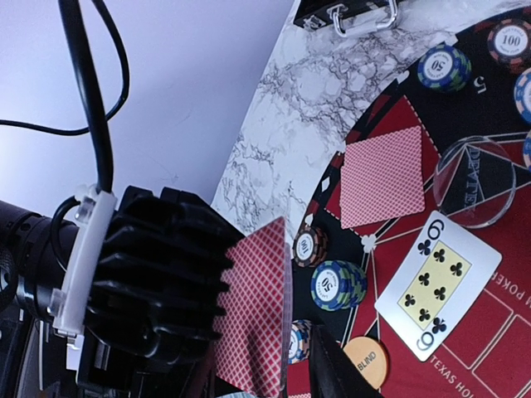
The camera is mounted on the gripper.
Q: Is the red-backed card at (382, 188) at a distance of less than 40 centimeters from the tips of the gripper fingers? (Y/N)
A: Y
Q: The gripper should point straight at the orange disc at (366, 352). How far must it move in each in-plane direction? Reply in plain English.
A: In the plane perpendicular to the gripper's axis, the tool must move to align with the orange disc at (366, 352) by 8.3 centimeters to the right and 10.5 centimeters down.
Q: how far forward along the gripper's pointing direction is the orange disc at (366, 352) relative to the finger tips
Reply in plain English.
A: Ignoring sideways offset, the orange disc at (366, 352) is ahead of the fingertips along the gripper's pointing direction by 5.6 centimeters.
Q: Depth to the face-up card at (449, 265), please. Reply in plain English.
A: The face-up card at (449, 265) is at a depth of 15.7 centimeters.
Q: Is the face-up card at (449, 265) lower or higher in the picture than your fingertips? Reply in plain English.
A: The face-up card at (449, 265) is higher in the picture.
